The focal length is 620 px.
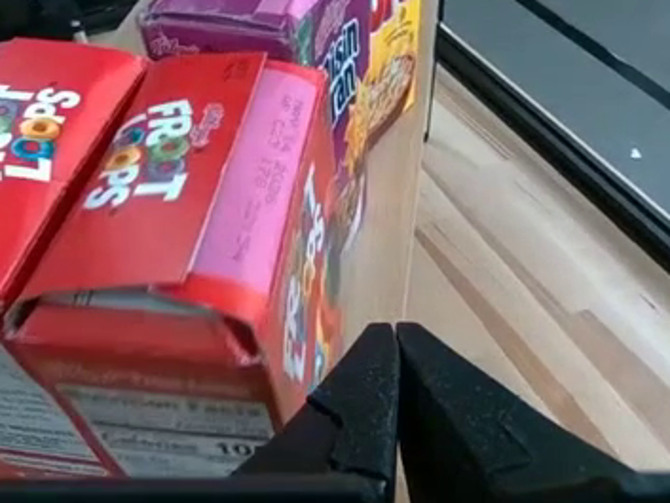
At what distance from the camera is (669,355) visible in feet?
1.28

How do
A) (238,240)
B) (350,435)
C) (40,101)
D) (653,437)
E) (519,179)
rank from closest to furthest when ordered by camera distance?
1. (350,435)
2. (238,240)
3. (40,101)
4. (653,437)
5. (519,179)

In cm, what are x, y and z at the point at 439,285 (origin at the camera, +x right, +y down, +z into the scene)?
(7.3, 2.4, 43.4)

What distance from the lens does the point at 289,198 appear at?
0.342ft

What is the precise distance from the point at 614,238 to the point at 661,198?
56.22 inches

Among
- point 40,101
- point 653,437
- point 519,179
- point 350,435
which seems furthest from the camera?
point 519,179

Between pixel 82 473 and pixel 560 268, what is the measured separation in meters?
0.37

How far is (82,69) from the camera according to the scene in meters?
0.13

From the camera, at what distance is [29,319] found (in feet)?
0.31

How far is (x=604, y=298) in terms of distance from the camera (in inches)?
16.59

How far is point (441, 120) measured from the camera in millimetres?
553

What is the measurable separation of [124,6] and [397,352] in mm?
696

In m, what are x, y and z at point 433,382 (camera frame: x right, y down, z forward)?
(0.013, 0.017, 0.080)

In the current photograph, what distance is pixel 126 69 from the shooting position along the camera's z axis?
5.29 inches

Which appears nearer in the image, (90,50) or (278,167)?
(278,167)

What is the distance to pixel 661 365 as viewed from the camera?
0.39m

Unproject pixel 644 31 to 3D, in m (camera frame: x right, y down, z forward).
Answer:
(1.160, -0.826, 2.273)

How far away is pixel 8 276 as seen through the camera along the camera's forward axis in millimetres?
97

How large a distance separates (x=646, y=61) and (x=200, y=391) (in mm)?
2430

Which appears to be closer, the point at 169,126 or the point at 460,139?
the point at 169,126

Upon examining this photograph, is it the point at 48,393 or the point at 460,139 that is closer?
the point at 48,393

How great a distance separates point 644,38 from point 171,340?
2.58 meters

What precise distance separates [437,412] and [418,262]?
37.5 centimetres
